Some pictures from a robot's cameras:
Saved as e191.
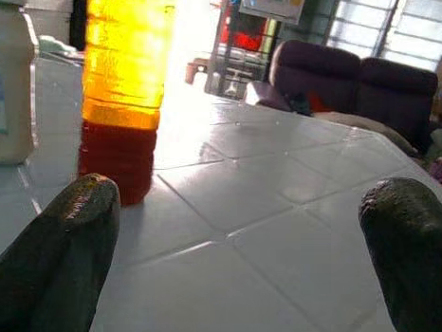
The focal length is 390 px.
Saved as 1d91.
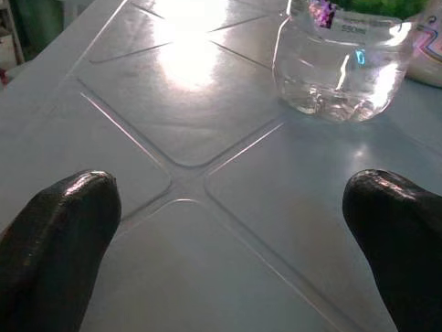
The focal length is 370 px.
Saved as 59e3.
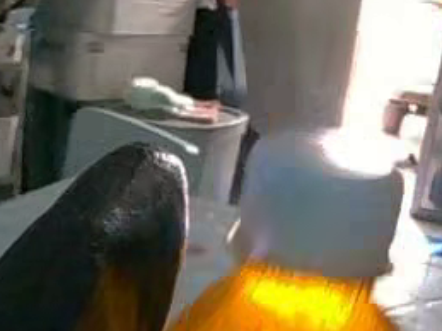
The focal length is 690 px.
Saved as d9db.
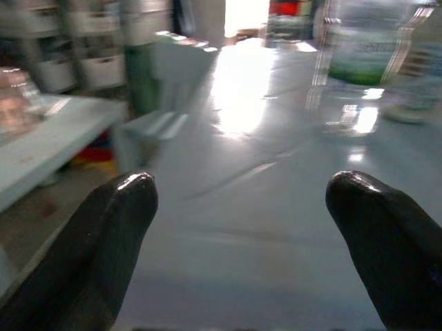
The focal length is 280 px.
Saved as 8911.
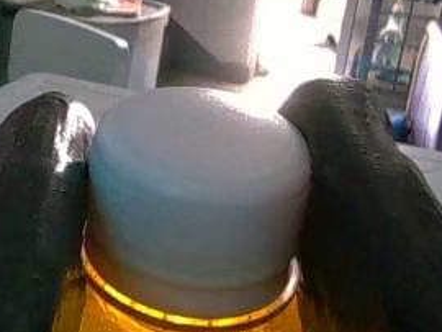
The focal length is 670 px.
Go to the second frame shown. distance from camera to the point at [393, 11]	14.5 cm
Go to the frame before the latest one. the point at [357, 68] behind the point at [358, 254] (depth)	15.7 cm
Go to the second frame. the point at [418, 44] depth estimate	22.8 cm
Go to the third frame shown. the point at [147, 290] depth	8.5 cm
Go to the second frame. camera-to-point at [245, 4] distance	35.6 cm
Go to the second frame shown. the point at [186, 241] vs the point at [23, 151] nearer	the point at [186, 241]
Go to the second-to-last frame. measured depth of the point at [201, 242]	16.2 cm
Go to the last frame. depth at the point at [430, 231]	7.0 cm
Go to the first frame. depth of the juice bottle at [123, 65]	24.6 cm
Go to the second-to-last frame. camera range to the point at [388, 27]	22.3 cm
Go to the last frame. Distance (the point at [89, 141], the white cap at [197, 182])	2.1 cm
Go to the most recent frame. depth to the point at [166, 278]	7.9 cm
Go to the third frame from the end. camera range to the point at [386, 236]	10.0 cm
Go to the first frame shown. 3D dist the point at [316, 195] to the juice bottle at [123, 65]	22.1 cm
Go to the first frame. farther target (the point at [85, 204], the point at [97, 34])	the point at [97, 34]
